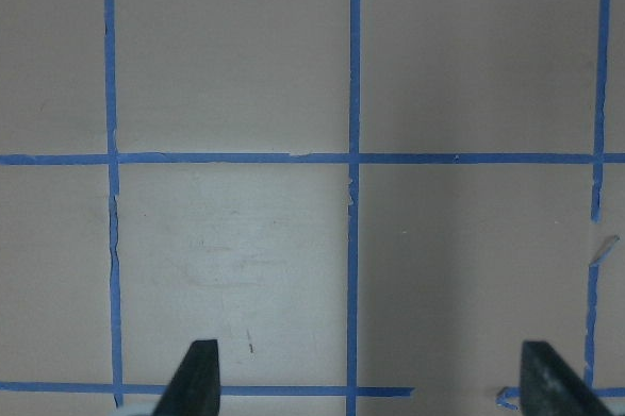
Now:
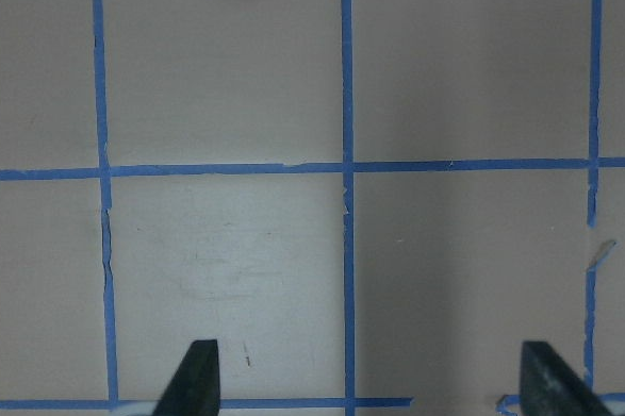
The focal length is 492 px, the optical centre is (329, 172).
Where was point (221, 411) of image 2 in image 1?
[224, 397]
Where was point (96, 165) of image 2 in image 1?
[104, 151]
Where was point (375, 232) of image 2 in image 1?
[379, 223]
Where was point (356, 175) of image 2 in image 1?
[361, 166]
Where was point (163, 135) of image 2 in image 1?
[171, 123]
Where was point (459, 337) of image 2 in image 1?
[461, 329]
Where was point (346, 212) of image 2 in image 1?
[351, 202]
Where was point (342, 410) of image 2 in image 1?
[343, 398]
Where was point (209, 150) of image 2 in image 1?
[216, 139]
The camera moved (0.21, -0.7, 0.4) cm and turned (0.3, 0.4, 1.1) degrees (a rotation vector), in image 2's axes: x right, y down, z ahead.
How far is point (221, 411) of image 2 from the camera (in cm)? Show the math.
Match in image 1: (224, 397)
Lens distortion: small
Corrected for the turn = (224, 397) rotated by (-0.3, -0.4, -1.1) degrees = (225, 402)
Shift in y = 402 − 411 = -9 px, too small to triangulate
Depth ≈ 50.4 cm
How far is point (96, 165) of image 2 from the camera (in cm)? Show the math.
Match in image 1: (104, 151)
Lens distortion: small
Corrected for the turn = (104, 151) rotated by (-0.3, -0.4, -1.1) degrees = (100, 158)
Shift in y = 158 − 165 = -7 px, too small to triangulate
Depth ≈ 49.1 cm
